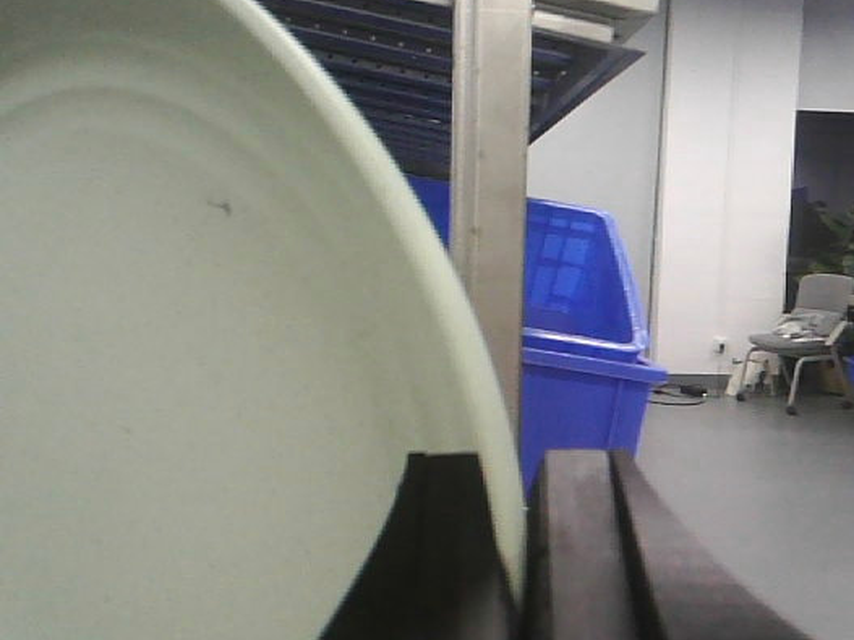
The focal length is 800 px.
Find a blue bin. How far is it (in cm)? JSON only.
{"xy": [574, 341], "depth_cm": 75.7}
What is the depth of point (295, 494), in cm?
15.7
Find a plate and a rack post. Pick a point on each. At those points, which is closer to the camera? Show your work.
Plate: pixel (211, 349), depth ~ 15.9 cm
Rack post: pixel (491, 138), depth ~ 67.2 cm
Depths: 15.9 < 67.2
Closer: plate
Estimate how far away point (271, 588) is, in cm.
15.9
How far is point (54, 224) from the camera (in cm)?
16.5
